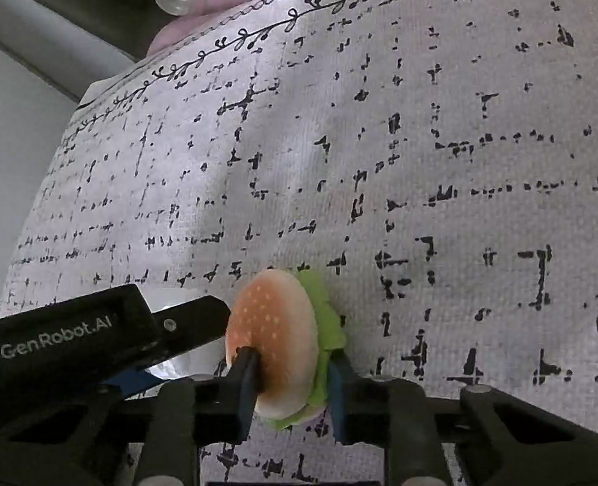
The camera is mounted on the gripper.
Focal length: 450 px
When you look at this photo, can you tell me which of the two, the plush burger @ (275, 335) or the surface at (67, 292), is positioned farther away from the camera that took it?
The surface at (67, 292) is further.
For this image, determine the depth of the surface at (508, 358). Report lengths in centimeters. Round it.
Estimated at 12 cm.
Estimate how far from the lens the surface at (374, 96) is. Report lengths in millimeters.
Estimated at 199 mm.
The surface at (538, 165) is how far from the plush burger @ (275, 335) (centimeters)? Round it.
It comes to 10 cm.
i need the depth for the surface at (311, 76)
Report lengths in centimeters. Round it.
The depth is 24 cm.
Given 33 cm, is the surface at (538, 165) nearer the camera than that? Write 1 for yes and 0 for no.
1
